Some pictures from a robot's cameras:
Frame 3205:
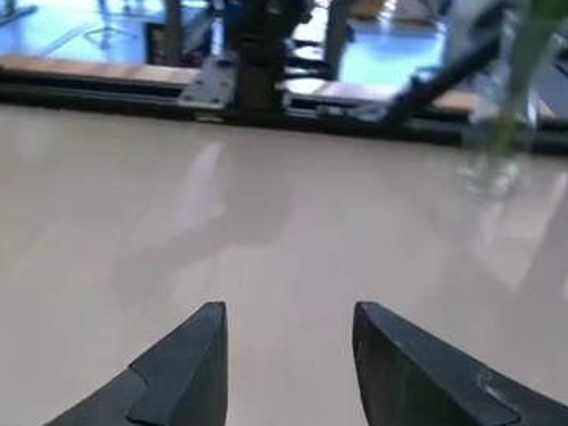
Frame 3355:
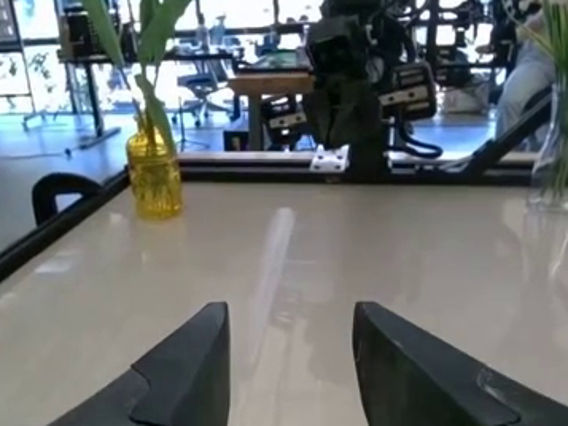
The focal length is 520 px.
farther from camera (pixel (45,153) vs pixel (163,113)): pixel (45,153)
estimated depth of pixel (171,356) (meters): 0.078
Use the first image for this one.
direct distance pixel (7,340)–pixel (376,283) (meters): 0.228
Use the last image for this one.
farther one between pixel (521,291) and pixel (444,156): pixel (444,156)
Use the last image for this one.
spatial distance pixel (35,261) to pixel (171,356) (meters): 0.524
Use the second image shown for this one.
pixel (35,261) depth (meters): 0.536
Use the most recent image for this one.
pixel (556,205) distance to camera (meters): 0.628
